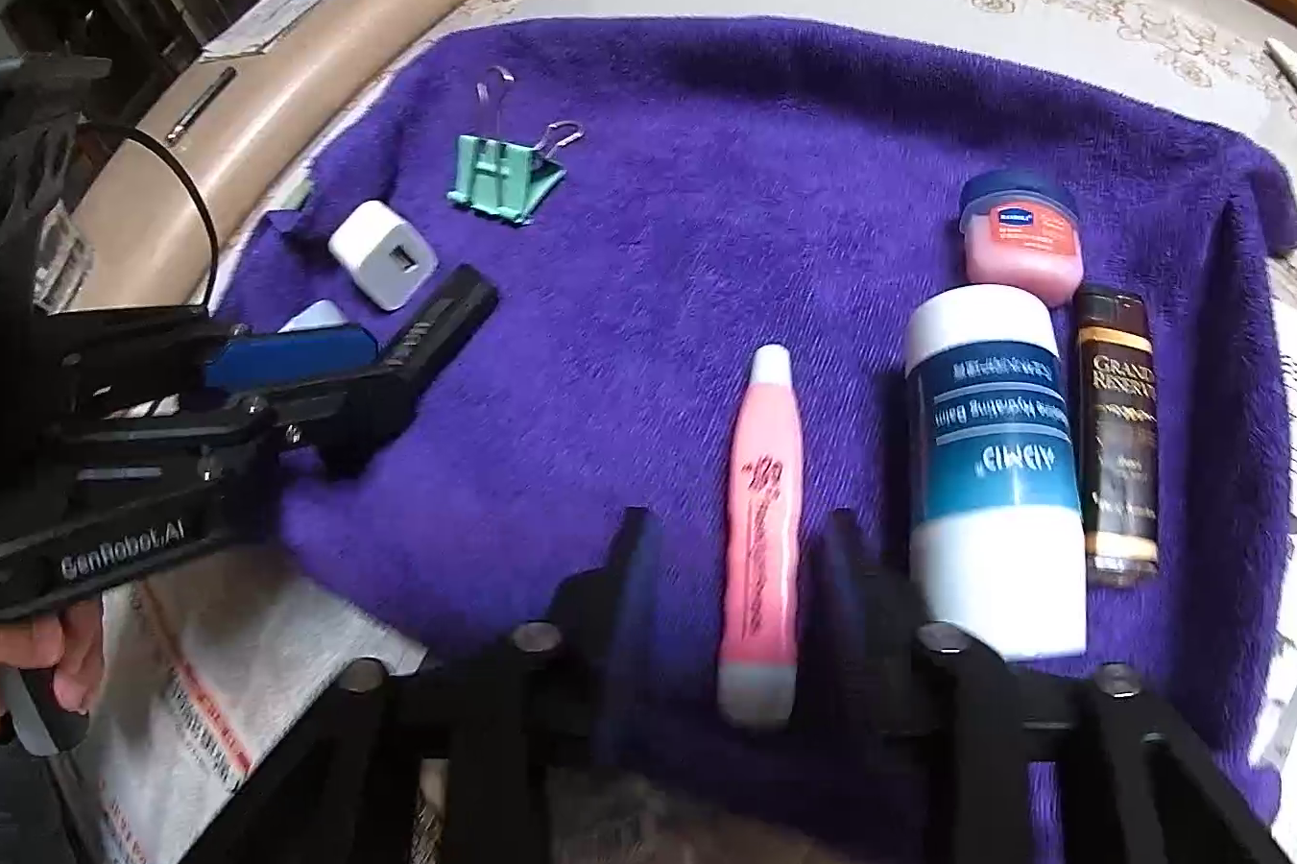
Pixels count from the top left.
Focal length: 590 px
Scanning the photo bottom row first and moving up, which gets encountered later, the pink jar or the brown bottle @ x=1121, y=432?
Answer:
The pink jar.
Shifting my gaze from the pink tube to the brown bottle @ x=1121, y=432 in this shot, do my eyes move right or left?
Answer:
Right.
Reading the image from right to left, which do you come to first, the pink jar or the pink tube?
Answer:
The pink jar.
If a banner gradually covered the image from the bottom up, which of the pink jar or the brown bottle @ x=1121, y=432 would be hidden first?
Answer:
The brown bottle.
